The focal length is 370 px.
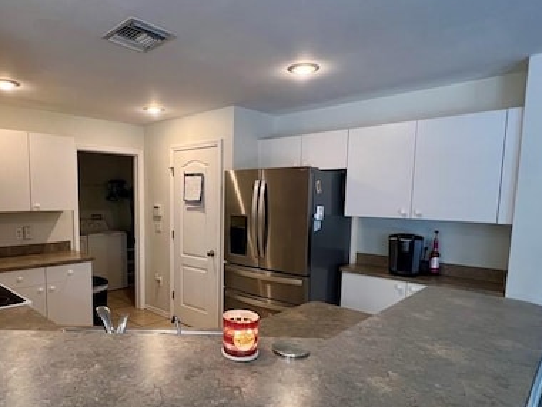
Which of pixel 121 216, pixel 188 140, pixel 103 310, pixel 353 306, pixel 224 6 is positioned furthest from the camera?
pixel 121 216

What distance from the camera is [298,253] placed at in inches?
124

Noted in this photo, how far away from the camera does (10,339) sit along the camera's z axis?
97cm

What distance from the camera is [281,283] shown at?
3.24m

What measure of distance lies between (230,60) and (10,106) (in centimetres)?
240

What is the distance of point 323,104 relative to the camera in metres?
3.81

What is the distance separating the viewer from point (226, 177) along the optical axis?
11.9ft

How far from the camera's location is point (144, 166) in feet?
14.6

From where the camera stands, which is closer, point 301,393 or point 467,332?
point 301,393

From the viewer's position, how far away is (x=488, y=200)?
280 centimetres

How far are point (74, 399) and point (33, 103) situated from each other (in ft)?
11.3

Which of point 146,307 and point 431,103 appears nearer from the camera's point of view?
point 431,103

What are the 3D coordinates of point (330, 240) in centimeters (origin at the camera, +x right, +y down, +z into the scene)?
(48, 35, 339)

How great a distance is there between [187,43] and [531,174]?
2.22m

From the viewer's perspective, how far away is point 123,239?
5485 millimetres

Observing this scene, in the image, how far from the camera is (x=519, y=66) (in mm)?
2869

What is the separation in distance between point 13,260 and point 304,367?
3.29 m

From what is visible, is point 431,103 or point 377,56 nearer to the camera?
point 377,56

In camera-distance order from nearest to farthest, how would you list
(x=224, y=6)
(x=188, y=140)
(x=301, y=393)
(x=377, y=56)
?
(x=301, y=393) → (x=224, y=6) → (x=377, y=56) → (x=188, y=140)

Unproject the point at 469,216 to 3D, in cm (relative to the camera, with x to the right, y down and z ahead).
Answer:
(133, 11, 287)

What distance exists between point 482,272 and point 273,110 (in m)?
2.33

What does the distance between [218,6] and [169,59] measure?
2.35 feet

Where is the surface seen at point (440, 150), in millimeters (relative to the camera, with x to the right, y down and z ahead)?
(1166, -357, 2991)
